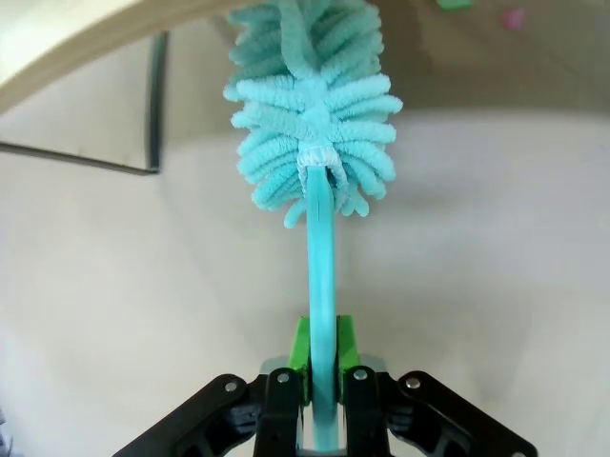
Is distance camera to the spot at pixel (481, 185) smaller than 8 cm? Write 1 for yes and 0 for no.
0
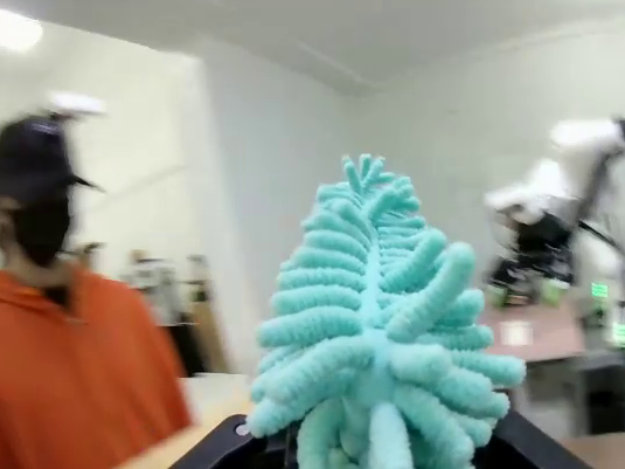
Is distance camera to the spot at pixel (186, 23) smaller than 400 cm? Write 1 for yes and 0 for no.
1
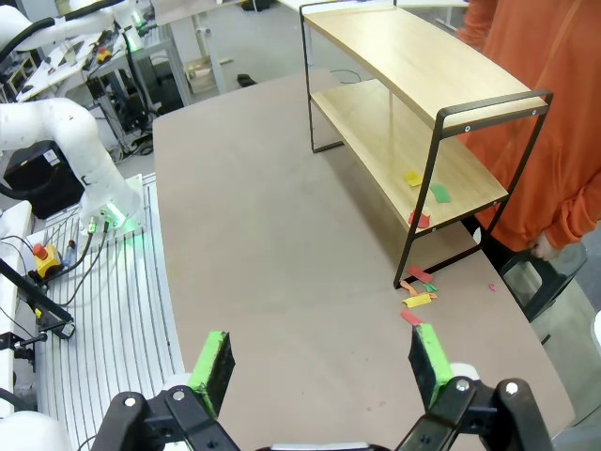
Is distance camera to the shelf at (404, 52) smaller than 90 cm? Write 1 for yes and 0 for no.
1
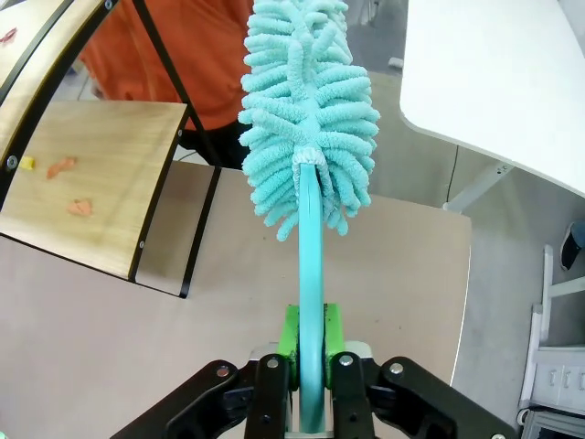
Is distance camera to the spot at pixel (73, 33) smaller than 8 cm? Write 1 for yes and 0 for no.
0
